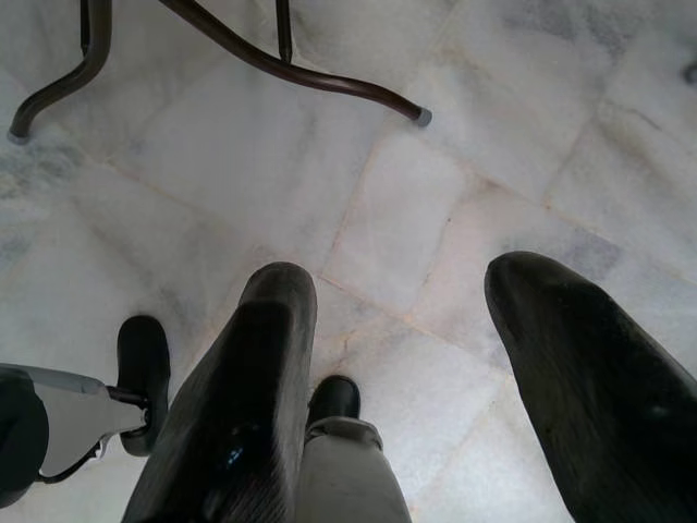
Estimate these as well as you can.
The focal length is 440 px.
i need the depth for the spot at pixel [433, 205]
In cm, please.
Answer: Looks like 66 cm.
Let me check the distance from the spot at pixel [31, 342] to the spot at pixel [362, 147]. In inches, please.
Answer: roughly 22 in
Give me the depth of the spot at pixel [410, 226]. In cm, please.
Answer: Estimated at 66 cm.
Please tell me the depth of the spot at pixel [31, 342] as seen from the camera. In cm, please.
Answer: Roughly 65 cm from the viewpoint.
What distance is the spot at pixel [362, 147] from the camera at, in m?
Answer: 0.67 m, roughly.
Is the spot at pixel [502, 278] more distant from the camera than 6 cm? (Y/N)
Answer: Y
